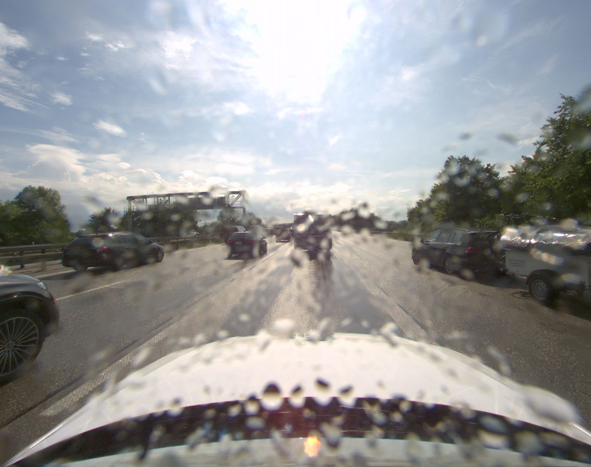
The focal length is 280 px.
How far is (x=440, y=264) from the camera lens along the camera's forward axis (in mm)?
9134

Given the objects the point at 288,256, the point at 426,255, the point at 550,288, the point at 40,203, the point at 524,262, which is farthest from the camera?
the point at 40,203

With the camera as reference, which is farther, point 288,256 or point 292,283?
point 288,256

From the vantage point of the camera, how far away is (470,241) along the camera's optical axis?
7.43 meters

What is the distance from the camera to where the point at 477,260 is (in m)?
7.27

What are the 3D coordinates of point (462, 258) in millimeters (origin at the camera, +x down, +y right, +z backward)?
(675, 4711, -7784)

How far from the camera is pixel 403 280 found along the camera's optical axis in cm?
764

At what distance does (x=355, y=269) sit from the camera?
9.74 meters

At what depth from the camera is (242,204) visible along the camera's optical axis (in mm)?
49356

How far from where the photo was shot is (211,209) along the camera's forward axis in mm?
49166

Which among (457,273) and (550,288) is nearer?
(550,288)

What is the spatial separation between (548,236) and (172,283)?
8.89 meters

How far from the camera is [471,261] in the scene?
7407 mm

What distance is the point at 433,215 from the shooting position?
32.8 m

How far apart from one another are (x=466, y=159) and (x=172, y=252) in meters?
28.8

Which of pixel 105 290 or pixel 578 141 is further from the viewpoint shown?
pixel 578 141

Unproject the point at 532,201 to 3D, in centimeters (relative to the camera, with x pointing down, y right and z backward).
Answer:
(-211, 1560, -1792)

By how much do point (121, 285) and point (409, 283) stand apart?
7.87 meters

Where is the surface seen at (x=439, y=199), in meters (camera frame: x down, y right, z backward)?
(-3.78, 16.49, -31.50)

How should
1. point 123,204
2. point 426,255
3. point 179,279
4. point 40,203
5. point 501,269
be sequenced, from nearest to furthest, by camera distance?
point 501,269 < point 179,279 < point 426,255 < point 40,203 < point 123,204

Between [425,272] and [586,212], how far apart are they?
481 inches

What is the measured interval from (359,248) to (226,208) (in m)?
33.4

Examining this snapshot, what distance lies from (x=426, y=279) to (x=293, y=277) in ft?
12.9
